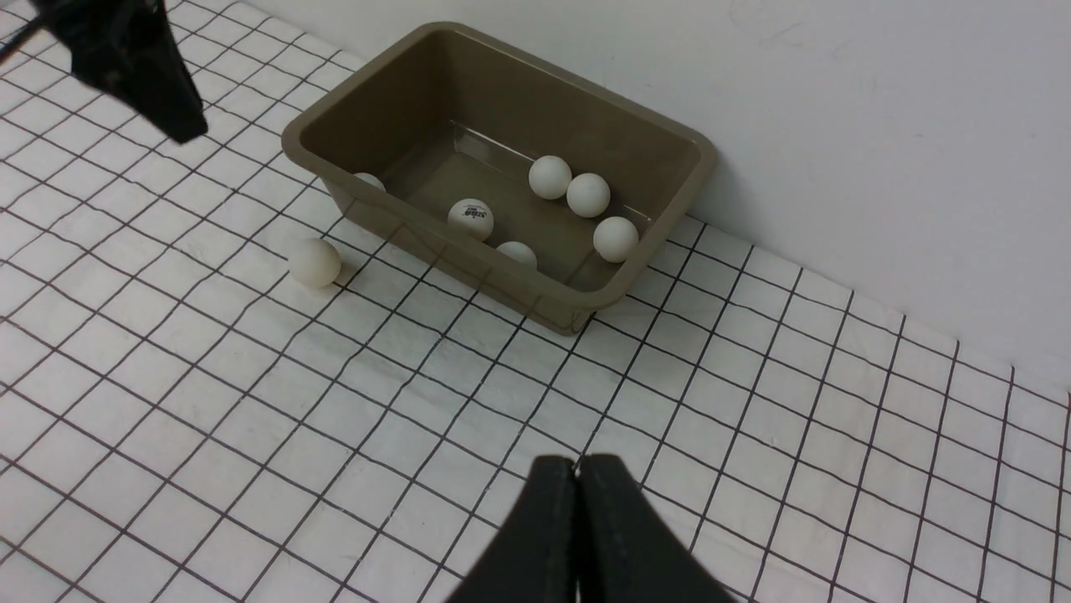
**I'd like to know the width of the plain ball at (x=548, y=174). (in meters) Leave out the unit.**
0.040

